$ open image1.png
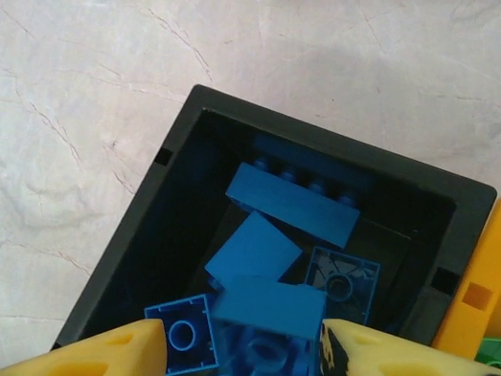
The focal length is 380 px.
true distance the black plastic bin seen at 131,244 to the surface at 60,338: 4.6 centimeters
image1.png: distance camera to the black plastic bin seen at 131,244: 14.9 centimeters
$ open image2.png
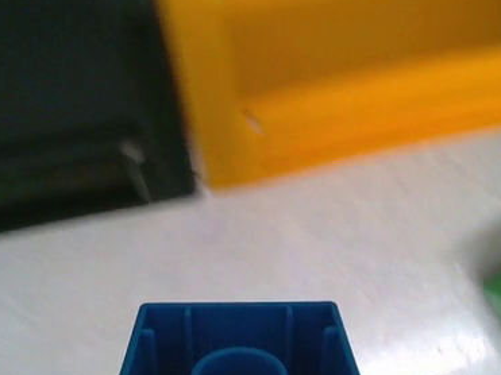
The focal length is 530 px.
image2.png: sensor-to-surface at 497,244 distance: 19.0 centimeters
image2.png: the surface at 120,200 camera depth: 14.1 centimeters
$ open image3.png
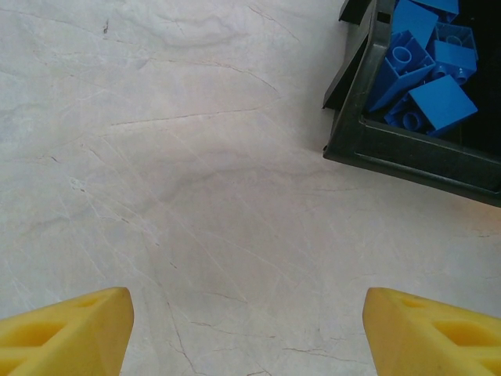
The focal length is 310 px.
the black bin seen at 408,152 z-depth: 17.6 centimeters
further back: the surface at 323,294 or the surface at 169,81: the surface at 169,81
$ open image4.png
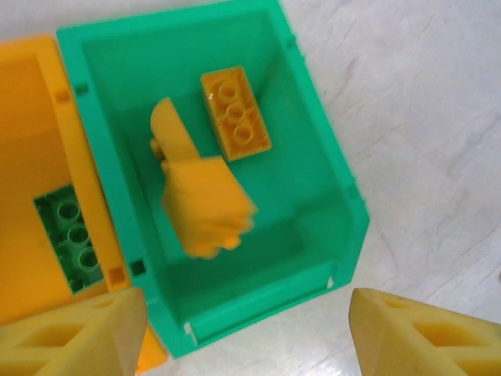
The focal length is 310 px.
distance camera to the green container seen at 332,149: 16.3 centimeters
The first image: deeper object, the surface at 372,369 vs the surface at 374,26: the surface at 374,26
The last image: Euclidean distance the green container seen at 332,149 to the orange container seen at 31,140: 19.8 centimeters
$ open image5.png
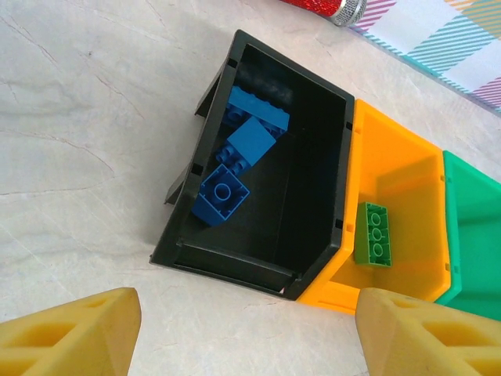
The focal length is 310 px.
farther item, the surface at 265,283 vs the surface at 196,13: the surface at 196,13
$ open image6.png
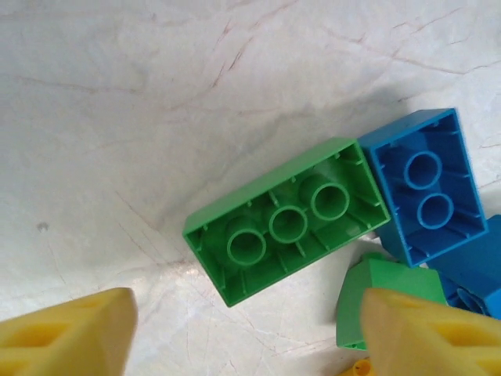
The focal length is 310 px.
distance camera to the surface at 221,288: 10.5 centimeters
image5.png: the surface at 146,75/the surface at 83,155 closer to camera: the surface at 83,155
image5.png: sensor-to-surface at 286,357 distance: 26.4 centimeters
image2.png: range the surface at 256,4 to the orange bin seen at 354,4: 3.1 centimeters
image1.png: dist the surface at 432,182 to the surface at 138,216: 11.0 centimeters
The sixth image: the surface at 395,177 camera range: 11.0 centimeters
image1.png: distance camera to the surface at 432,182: 13.0 centimeters
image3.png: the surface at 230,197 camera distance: 19.5 centimeters
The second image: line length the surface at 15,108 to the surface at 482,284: 17.0 centimeters
